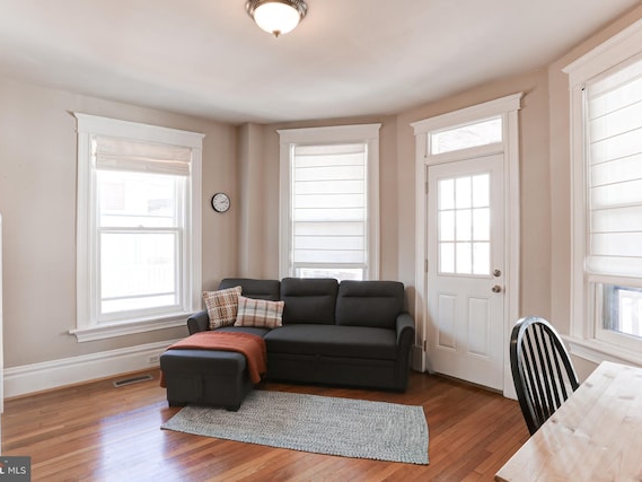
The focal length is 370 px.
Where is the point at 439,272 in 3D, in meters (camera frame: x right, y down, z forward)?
(1.13, 0.30, 3.57)

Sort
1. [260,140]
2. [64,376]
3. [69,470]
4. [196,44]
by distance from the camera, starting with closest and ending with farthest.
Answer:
[69,470] < [196,44] < [64,376] < [260,140]

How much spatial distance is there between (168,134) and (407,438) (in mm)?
3517

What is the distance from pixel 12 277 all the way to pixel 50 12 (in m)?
2.09

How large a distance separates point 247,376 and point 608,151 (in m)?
2.95

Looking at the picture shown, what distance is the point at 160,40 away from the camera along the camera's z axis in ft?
8.00

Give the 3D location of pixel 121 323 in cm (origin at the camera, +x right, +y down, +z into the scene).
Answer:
(-193, 79, 353)

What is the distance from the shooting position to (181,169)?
3919 millimetres

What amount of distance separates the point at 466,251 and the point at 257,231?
2.27m

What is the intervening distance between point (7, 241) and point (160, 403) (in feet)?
6.01

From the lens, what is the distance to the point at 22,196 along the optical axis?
10.0 ft

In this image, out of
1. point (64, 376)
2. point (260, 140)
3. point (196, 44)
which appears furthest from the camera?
point (260, 140)

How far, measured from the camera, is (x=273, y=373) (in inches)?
131

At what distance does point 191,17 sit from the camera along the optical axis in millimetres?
2190

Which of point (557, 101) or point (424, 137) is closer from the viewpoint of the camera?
point (557, 101)

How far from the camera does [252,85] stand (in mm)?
3198

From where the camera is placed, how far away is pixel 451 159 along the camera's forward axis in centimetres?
345

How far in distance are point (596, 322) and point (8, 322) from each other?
4.42m

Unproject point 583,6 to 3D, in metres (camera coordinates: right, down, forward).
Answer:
(1.49, -1.33, 2.13)

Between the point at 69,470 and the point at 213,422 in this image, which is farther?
the point at 213,422

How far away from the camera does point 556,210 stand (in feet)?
9.01

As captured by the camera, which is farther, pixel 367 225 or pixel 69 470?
pixel 367 225

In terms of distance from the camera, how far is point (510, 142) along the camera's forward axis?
10.1ft
